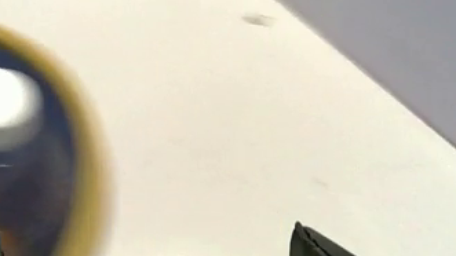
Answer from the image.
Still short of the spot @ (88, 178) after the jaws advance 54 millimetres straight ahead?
Yep.
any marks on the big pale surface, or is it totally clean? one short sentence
It's mostly plain, with a faint greyish smudge near the top.
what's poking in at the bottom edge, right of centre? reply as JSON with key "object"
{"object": "dark pointed tip, probably a gripper finger"}
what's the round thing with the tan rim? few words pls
Unclear, maybe a bowl or cup with a dark inside
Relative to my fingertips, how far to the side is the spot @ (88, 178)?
Left: 33 millimetres.
